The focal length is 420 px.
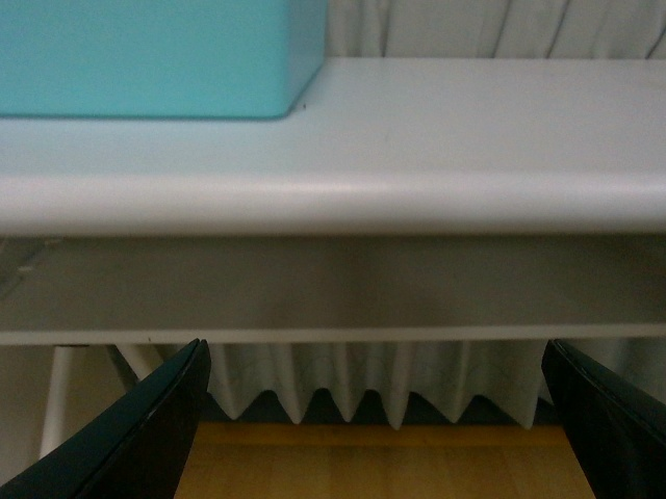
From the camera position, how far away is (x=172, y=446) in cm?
8.2

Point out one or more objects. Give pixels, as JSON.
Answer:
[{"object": "table leg", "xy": [57, 400]}, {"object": "teal box", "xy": [157, 57]}]

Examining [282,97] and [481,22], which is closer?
[282,97]

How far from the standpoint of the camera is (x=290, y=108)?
0.269 metres

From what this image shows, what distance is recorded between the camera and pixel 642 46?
507 millimetres

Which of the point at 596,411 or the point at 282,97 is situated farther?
the point at 282,97

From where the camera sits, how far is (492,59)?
20.16 inches

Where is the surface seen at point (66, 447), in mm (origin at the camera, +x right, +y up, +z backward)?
(-43, -31, -66)

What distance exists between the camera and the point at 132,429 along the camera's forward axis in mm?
69

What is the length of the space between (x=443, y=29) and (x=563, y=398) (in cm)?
51.1

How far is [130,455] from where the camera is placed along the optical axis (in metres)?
0.068

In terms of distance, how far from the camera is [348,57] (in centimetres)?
51.4

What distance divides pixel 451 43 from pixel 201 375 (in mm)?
524

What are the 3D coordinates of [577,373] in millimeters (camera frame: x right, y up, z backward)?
(51, -25, -86)

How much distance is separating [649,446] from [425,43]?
529mm

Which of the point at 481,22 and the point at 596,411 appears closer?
the point at 596,411

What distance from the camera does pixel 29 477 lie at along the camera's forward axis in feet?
0.198

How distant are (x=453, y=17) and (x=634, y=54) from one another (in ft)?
0.777
